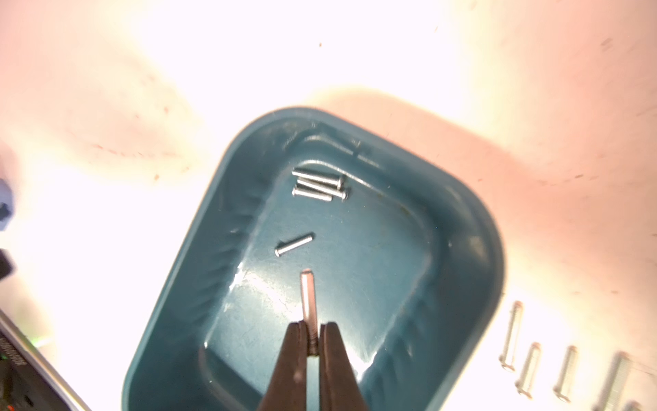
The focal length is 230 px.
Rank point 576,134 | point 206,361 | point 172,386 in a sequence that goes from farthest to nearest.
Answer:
point 206,361, point 172,386, point 576,134

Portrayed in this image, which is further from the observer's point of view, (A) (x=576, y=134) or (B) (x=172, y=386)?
(B) (x=172, y=386)

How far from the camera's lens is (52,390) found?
0.24m

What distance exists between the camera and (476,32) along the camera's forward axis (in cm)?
17.7

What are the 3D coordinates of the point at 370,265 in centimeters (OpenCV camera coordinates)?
(4.1, 4.6, 18.6)

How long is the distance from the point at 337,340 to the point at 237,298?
0.15 m

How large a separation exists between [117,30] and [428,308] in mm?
380

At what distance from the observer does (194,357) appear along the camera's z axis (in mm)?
208

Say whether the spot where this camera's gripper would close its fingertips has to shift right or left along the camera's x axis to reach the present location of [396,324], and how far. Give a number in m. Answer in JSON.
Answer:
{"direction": "right", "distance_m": 0.060}

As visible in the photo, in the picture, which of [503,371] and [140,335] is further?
[140,335]

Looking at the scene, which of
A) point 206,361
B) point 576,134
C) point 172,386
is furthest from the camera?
point 206,361

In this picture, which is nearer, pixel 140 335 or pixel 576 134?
pixel 576 134

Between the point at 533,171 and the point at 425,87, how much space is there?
0.10 metres

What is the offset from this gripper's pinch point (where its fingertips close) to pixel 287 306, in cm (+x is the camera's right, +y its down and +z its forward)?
(-2.8, 3.1, 10.4)

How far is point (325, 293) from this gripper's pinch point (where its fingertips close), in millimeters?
100

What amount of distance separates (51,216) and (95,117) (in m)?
0.11

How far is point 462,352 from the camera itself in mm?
119

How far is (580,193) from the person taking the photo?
0.16m

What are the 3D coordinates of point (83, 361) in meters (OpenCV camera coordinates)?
(-0.249, 0.154, 0.242)

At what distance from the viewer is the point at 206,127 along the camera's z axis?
0.22 m

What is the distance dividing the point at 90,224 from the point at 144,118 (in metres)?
0.12

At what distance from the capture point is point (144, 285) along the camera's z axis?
228 millimetres

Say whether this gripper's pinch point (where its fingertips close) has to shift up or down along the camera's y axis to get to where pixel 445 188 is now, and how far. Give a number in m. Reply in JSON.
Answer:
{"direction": "up", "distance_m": 0.059}

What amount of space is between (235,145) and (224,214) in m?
0.05

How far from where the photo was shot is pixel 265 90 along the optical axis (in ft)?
0.68

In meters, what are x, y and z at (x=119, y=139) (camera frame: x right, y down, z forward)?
(-0.205, -0.063, 0.235)

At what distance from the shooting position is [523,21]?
0.562ft
